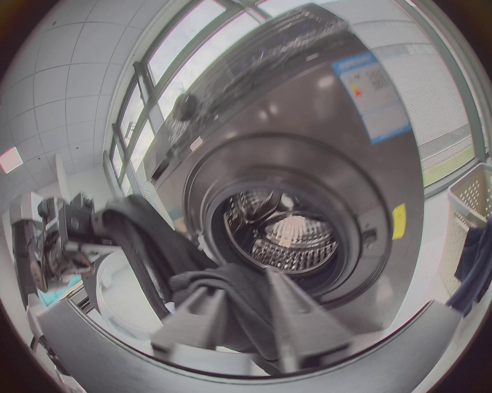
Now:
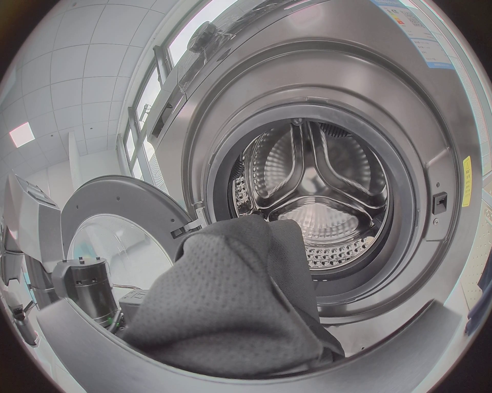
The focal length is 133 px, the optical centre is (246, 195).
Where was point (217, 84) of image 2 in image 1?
[205, 154]
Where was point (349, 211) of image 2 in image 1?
[321, 221]
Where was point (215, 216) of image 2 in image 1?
[214, 243]
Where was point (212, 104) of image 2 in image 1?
[203, 168]
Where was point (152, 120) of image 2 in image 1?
[149, 162]
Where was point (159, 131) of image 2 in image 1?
[158, 176]
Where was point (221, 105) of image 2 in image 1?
[210, 170]
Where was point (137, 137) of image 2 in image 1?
[124, 153]
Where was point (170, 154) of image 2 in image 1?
[171, 195]
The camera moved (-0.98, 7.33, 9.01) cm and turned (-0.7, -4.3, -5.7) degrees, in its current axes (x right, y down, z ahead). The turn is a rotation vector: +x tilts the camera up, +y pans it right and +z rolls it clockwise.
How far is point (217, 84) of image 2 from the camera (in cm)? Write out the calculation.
In image 1: (205, 154)
Lens distortion: too large to triangulate
Estimated depth ≈ 15.6 cm
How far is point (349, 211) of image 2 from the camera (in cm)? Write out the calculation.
In image 1: (321, 221)
Lens distortion: too large to triangulate
Estimated depth ≈ 36.3 cm
